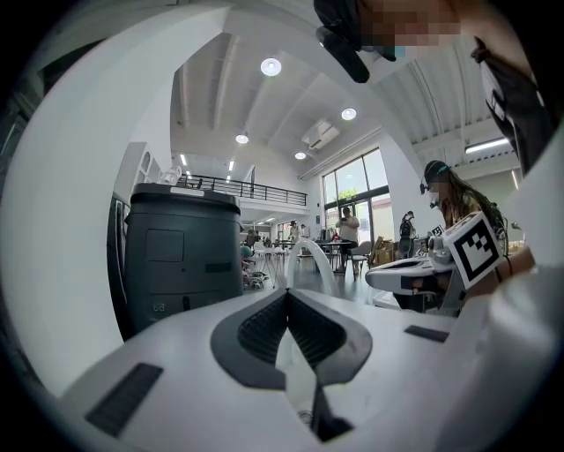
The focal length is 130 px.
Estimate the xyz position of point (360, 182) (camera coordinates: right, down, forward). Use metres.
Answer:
(3.135, -1.751, 4.873)

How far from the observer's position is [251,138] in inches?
208.77

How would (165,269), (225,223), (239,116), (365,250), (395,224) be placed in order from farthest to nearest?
(239,116) > (395,224) > (365,250) > (225,223) > (165,269)

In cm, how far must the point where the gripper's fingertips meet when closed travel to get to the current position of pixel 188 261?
52.9

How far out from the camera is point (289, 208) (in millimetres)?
6501

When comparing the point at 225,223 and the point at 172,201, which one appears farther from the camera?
the point at 225,223

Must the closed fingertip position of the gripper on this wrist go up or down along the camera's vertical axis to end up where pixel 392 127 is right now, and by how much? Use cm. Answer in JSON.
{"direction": "up", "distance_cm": 150.3}

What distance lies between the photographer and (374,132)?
11.775 ft

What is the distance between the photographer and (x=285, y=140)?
5.396 m

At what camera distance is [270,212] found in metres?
6.334

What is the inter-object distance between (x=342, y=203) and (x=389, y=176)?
7.633ft

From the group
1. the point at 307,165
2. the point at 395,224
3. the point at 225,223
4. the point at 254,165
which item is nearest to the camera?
the point at 225,223

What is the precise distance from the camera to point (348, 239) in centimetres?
293.4

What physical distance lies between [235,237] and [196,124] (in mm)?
6438

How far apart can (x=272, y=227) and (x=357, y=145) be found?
17.190ft

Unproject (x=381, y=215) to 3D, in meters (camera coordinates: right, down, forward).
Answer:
(3.574, -0.341, 4.275)

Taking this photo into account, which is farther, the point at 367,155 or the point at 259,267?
the point at 367,155

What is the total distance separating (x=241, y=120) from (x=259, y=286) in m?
5.851

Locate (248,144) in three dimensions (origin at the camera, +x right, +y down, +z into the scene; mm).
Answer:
(-1579, -3629, 5347)

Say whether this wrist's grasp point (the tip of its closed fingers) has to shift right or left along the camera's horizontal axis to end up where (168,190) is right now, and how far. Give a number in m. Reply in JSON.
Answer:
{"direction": "left", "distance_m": 0.430}

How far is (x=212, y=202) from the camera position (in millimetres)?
526

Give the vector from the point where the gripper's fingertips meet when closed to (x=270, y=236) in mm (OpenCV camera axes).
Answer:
(-670, 505, 6538)

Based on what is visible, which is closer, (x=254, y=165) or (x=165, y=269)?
(x=165, y=269)

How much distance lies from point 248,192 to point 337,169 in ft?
14.098

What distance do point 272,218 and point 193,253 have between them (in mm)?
6122

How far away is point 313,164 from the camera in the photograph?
242.18 inches

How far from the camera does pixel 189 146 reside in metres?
4.283
